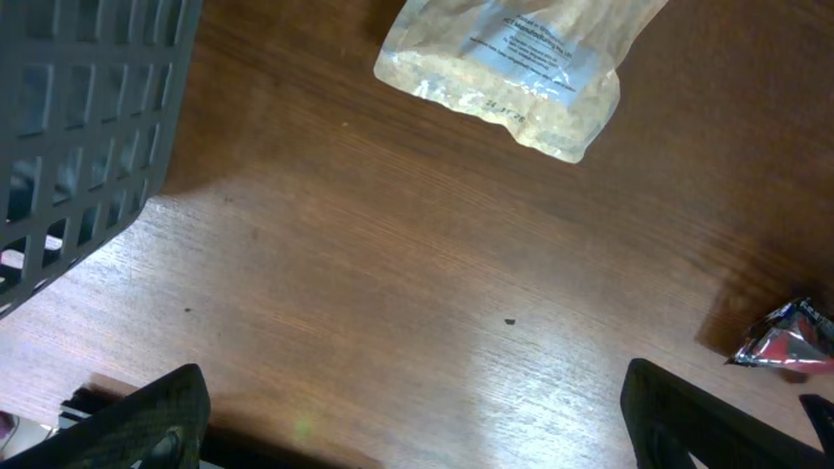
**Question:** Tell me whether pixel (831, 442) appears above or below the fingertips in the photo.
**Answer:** Below

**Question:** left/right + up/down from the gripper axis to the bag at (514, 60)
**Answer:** Right: 5.3 cm and up: 5.6 cm

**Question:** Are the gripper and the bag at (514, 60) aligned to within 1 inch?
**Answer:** Nope

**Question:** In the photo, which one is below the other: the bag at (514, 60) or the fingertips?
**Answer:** The fingertips

